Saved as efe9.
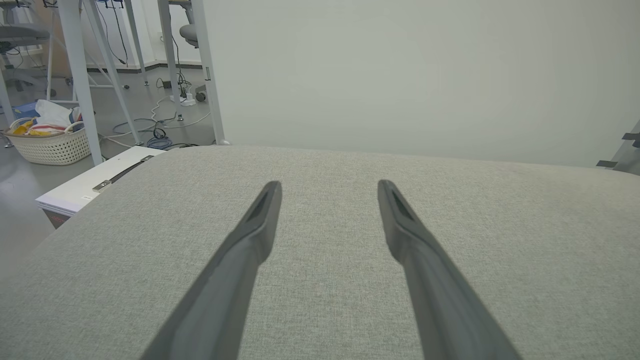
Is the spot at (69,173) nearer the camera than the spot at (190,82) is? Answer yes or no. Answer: Yes
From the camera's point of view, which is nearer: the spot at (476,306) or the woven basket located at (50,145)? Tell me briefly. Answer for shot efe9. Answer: Going with the spot at (476,306).
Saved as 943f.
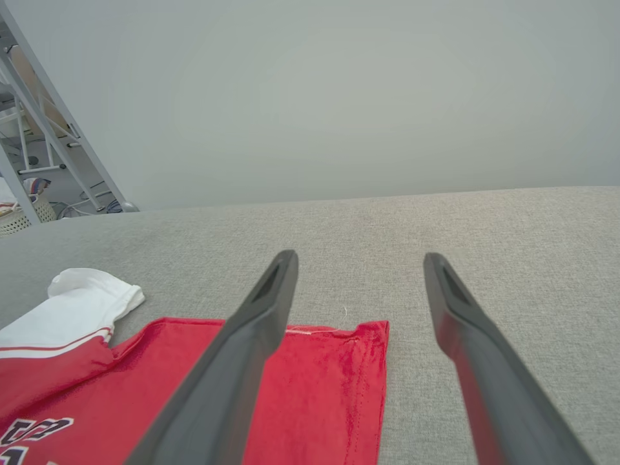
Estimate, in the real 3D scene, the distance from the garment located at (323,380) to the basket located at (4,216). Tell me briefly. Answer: About 1629 millimetres apart.
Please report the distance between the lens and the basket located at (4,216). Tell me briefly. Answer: 1322 millimetres.
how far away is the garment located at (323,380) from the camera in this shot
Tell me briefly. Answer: I'd say 226 millimetres.
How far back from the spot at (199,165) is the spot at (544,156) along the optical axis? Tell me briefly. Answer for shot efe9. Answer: The spot at (544,156) is 269 millimetres farther back.
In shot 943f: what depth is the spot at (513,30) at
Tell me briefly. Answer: Its depth is about 421 millimetres.
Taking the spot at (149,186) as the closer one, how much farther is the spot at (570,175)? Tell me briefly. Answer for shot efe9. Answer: 78 millimetres.
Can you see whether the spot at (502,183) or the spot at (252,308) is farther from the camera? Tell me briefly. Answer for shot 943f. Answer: The spot at (502,183) is the farther one.
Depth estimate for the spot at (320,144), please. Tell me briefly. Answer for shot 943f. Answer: It's about 625 millimetres away.
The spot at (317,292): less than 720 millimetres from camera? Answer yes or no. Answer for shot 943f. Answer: Yes
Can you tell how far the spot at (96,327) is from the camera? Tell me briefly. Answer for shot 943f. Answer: 321 millimetres.
